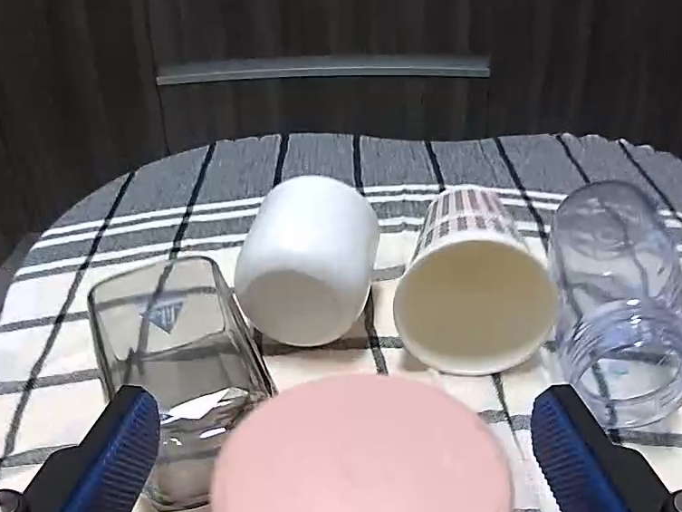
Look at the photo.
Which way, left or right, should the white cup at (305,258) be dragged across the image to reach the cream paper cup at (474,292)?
right
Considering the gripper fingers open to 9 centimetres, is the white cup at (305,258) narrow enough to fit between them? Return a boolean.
true
